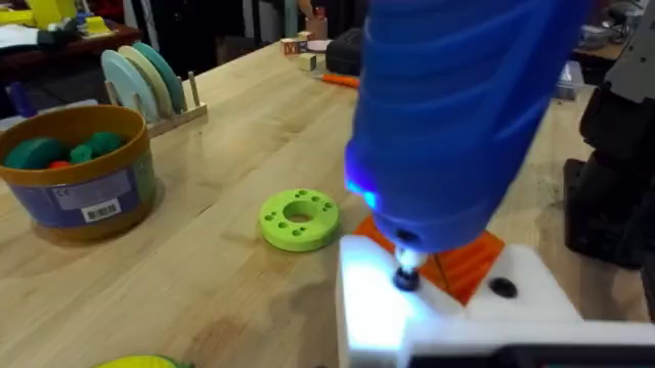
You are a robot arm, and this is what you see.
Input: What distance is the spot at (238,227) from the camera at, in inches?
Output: 16.5
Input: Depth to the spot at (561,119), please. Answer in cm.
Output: 66.9
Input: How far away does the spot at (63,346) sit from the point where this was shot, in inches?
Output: 11.9
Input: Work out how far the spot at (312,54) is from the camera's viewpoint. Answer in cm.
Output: 85.3
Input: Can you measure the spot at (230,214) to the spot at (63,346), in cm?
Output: 19.5
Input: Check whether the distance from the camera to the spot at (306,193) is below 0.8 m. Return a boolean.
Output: true
